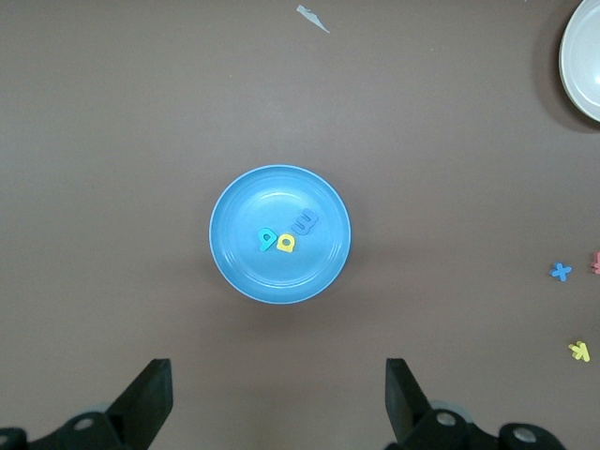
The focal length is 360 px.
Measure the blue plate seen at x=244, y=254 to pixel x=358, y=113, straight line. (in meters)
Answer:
0.258m.
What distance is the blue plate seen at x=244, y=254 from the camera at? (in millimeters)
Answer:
525mm.
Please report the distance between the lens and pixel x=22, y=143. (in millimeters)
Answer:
505mm.
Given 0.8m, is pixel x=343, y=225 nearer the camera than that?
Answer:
Yes.
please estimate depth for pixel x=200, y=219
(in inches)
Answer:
20.7in.
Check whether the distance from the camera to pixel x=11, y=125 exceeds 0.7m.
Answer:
No.
